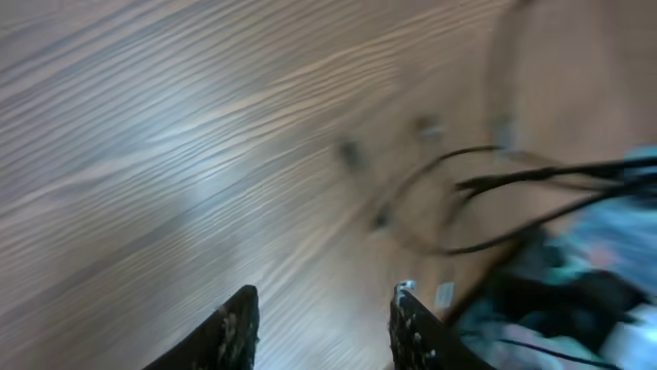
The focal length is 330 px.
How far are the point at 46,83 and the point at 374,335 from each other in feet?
1.35

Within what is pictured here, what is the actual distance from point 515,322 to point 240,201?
0.36 meters

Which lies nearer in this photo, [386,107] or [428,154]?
[386,107]

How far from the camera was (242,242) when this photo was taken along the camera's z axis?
33.8 cm

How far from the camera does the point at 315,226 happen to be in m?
0.37

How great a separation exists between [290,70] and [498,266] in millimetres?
407

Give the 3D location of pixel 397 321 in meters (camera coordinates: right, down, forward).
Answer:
(0.018, 0.035, 0.086)

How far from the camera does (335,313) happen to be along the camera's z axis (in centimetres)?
38.0

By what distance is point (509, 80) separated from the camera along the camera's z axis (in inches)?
20.94

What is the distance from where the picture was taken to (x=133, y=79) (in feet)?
0.99

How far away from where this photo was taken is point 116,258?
0.29m

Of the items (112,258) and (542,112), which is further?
(542,112)

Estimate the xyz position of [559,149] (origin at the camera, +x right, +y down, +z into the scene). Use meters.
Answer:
(0.407, -0.063, 0.585)

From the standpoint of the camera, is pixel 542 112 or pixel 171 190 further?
pixel 542 112

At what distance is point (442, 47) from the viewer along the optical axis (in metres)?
0.47

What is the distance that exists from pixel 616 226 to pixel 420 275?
779mm

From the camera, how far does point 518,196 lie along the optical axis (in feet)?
1.74

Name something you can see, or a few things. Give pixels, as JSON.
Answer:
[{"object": "blurred cables", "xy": [472, 190]}]
